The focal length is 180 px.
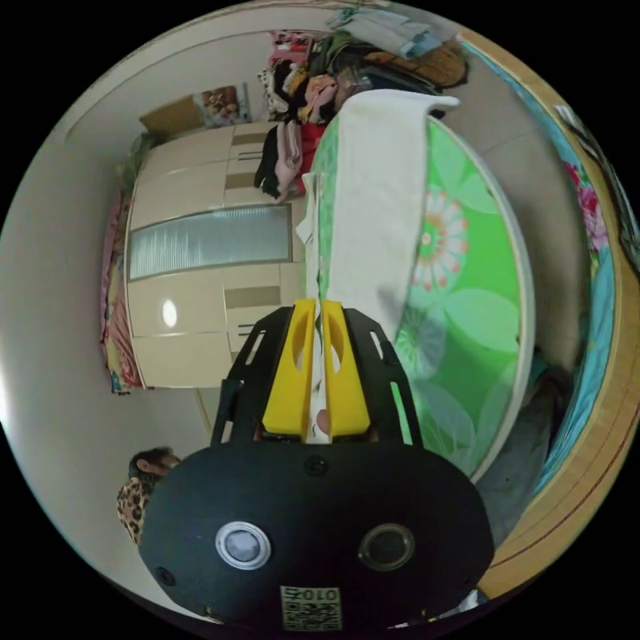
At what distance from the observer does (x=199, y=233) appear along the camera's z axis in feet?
3.737

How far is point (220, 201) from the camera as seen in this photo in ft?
3.662

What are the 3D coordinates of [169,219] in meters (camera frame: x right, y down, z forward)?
(-1.224, -0.870, 1.047)

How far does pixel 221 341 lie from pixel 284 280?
697mm

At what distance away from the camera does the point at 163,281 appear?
1.141 m

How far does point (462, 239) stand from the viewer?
0.341ft

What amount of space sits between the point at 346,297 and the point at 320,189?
15.34 inches

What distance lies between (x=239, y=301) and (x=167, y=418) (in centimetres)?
225.4

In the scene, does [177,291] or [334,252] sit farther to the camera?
[177,291]

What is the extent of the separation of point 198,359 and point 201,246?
909 mm

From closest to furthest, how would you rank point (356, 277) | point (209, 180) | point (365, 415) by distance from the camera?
point (365, 415), point (356, 277), point (209, 180)

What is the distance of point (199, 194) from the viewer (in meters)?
1.059

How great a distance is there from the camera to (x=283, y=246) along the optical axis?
1302mm

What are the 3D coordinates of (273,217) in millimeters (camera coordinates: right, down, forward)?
(-355, -821, 1233)

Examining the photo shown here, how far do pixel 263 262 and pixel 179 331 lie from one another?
0.886 m

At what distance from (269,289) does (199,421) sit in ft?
7.082

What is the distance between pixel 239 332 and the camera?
137.5 centimetres

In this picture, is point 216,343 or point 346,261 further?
point 216,343

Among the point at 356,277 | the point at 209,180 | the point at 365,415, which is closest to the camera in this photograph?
the point at 365,415

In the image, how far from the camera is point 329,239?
45.1 cm

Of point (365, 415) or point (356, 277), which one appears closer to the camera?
point (365, 415)

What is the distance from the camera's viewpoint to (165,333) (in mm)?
1224

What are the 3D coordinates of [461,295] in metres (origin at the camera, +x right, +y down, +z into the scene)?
(0.108, -0.024, 0.116)
